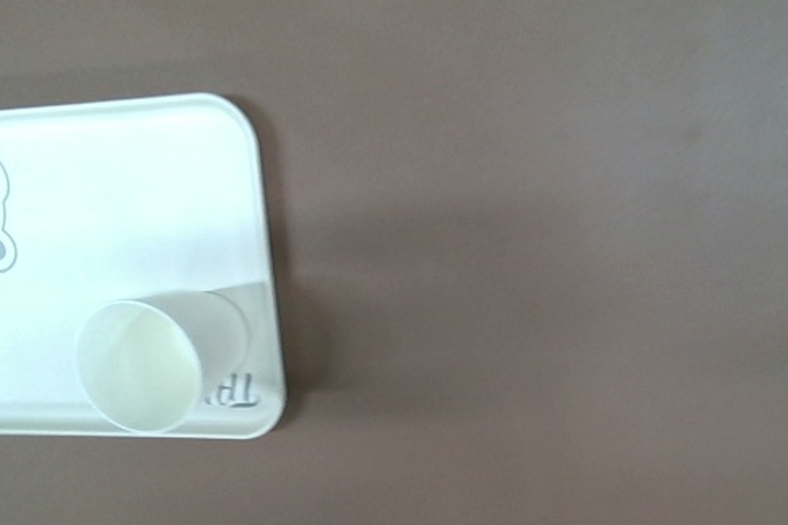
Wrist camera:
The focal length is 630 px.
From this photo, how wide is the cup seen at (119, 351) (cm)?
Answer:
About 9.3 centimeters
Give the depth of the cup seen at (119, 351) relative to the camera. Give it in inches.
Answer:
About 14.7 inches
